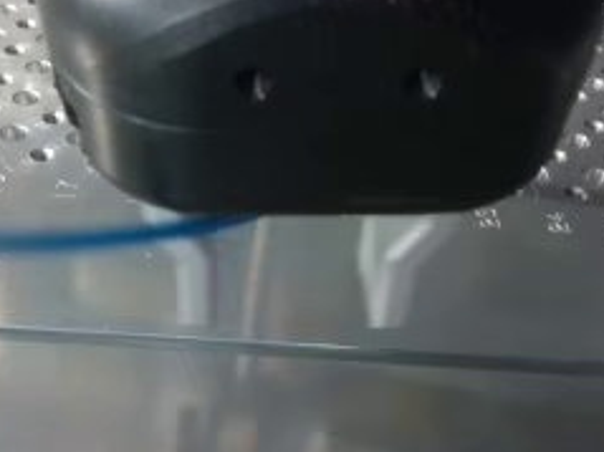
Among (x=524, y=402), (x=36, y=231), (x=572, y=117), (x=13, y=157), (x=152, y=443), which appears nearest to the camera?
(x=152, y=443)

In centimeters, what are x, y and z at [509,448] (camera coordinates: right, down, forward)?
(4.3, 4.7, 16.3)

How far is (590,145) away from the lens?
266 millimetres

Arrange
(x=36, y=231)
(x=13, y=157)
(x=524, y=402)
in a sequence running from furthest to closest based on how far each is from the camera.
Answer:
1. (x=13, y=157)
2. (x=36, y=231)
3. (x=524, y=402)

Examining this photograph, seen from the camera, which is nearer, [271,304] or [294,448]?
[294,448]

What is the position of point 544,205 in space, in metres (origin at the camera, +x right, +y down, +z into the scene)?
(0.071, -0.006, 0.235)

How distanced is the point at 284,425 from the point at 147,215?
0.07 metres

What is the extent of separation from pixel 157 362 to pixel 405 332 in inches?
2.35

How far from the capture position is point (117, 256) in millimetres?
191

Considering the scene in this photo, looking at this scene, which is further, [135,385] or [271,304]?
[271,304]

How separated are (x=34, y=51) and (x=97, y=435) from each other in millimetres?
162

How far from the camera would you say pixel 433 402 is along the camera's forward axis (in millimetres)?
170

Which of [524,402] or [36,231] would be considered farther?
[36,231]

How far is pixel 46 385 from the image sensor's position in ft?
0.52

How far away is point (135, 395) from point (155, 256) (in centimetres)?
4.5

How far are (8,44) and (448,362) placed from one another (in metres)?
0.19

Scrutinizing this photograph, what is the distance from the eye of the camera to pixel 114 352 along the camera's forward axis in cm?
16.7

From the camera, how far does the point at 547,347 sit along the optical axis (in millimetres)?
189

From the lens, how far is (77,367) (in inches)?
6.37

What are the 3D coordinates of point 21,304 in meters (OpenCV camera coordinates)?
(-0.065, 0.018, 0.174)

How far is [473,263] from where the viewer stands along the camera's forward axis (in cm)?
20.9

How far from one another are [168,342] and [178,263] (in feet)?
0.09

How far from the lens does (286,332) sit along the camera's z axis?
0.589 ft
